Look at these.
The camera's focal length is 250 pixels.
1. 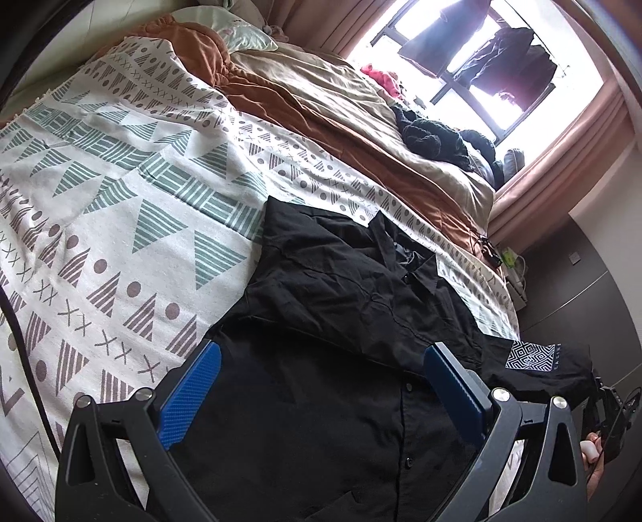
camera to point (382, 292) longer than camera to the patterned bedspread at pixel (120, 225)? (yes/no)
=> yes
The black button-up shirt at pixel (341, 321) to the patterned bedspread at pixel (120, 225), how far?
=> about 257 millimetres
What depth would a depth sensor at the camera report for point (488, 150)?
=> about 1341 millimetres
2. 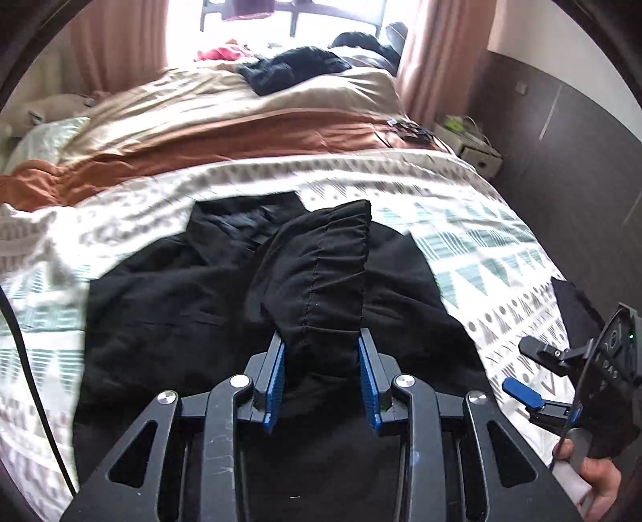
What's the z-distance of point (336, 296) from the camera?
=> about 120 millimetres
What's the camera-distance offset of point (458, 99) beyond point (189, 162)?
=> about 597 millimetres
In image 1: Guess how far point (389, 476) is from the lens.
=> about 188 millimetres
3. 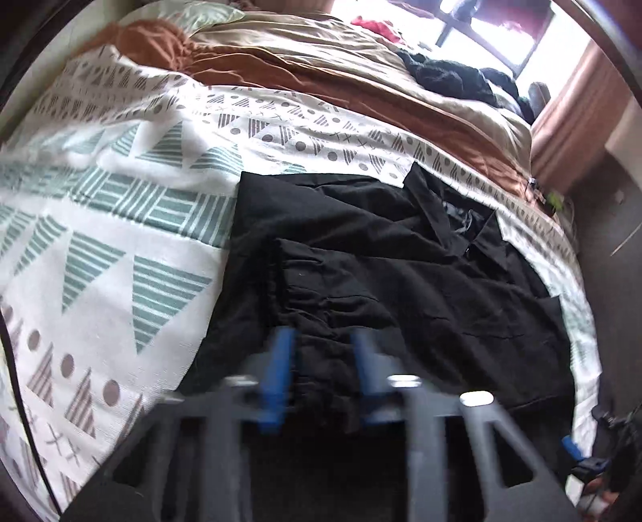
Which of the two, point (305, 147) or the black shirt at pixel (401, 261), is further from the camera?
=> point (305, 147)
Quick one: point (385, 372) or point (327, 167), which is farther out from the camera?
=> point (327, 167)
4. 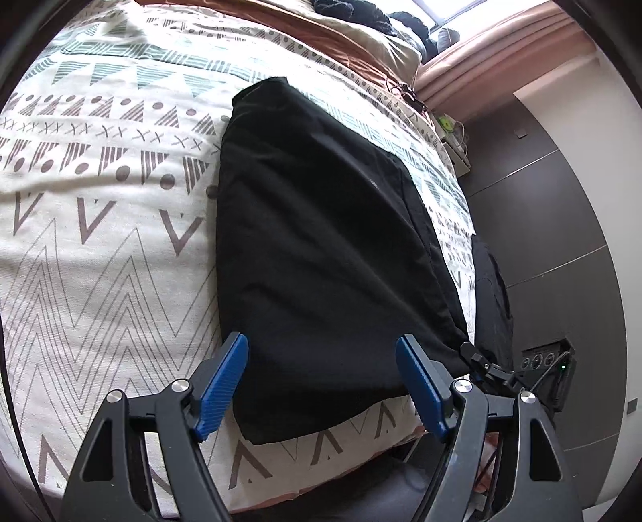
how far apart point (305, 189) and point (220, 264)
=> about 86 millimetres
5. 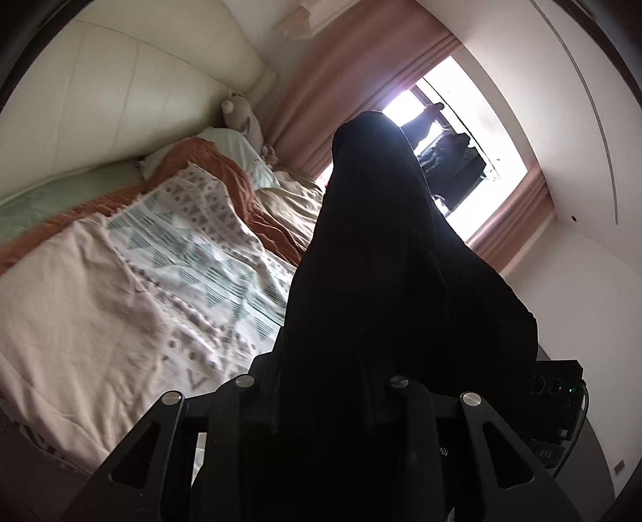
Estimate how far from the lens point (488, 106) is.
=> about 1442 millimetres
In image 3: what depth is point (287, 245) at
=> about 158 millimetres
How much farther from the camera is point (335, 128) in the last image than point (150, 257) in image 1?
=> 1246 millimetres
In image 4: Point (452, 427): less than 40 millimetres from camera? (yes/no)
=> no
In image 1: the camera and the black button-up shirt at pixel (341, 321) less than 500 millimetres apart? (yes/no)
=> yes
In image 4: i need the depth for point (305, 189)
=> about 188 millimetres
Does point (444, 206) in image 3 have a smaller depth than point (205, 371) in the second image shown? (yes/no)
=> no
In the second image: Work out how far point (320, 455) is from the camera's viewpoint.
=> about 183 millimetres
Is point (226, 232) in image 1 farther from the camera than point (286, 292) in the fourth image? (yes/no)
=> yes
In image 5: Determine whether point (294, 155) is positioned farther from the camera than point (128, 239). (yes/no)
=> yes
